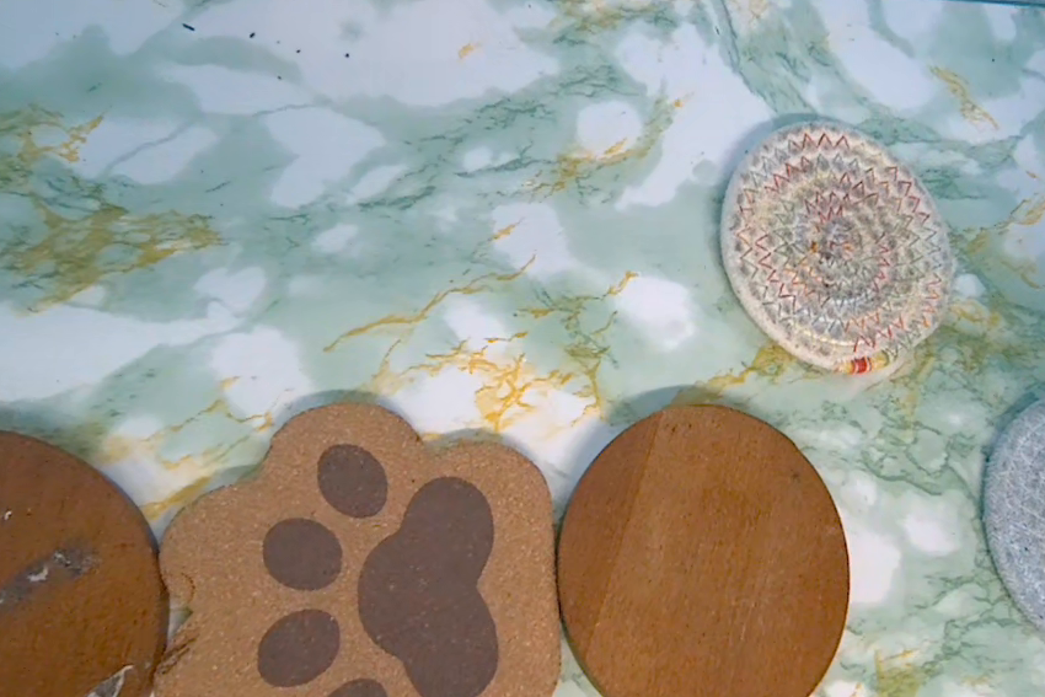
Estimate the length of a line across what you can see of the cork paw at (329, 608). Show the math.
Actual size ≈ 11.7 cm
Edge pixels: (181, 602), (555, 618)
Apparent size = √((555 - 181)² + (618 - 602)²) = 374 px
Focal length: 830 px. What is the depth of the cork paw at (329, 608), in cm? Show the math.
Distance from the camera = focal length · actual size / apparent size = 830 · 11.7 / 374 = 26.0 cm
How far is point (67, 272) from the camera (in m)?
0.270
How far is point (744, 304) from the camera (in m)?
0.332
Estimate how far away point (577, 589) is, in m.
0.283
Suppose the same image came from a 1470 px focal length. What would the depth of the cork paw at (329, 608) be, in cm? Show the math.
Distance from the camera = focal length · actual size / apparent size = 1470 · 11.7 / 374 = 46.0 cm
